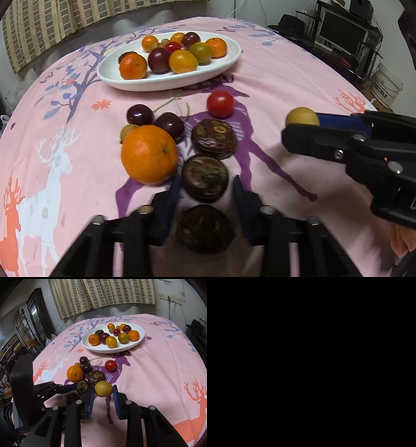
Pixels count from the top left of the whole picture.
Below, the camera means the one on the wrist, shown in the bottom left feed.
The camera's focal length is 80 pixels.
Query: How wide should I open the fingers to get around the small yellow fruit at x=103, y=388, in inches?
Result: Probably around 1.1 inches.
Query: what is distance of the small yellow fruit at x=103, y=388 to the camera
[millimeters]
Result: 107 millimeters.
